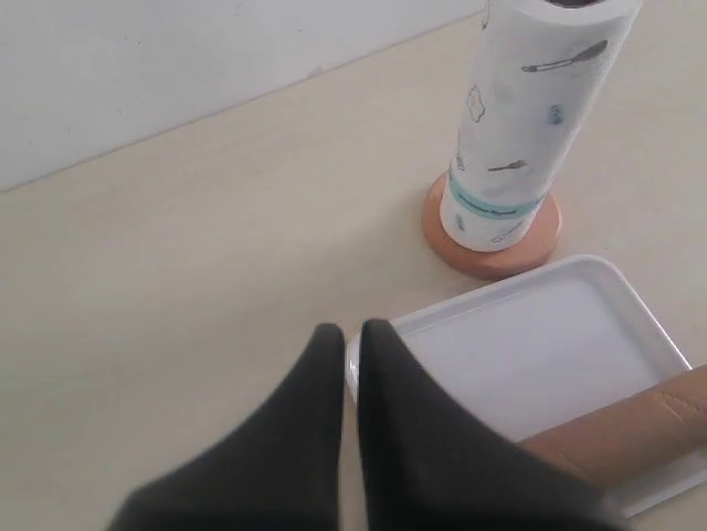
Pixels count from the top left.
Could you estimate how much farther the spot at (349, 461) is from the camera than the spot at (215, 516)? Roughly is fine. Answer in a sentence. The depth gap between the spot at (215, 516) and the farther spot at (349, 461) is 37 centimetres.
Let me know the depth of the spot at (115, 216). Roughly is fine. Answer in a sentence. Measured from the camera, the spot at (115, 216) is 57 centimetres away.
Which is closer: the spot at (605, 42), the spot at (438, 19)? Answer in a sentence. Comparing the spot at (605, 42) with the spot at (438, 19), the nearer to the camera is the spot at (605, 42).
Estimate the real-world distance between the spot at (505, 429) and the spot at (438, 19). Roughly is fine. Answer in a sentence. The real-world distance between the spot at (505, 429) and the spot at (438, 19) is approximately 48 centimetres.
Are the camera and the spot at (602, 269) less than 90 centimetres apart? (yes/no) yes
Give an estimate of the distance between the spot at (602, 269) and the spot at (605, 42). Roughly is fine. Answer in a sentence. A straight line from the spot at (602, 269) to the spot at (605, 42) would be 26 centimetres long.
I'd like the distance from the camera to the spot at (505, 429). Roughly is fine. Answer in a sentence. From the lens, the spot at (505, 429) is about 43 centimetres away.
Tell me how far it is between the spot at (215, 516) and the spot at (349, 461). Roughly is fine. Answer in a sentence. As the crow flies, the spot at (215, 516) to the spot at (349, 461) is 40 centimetres.
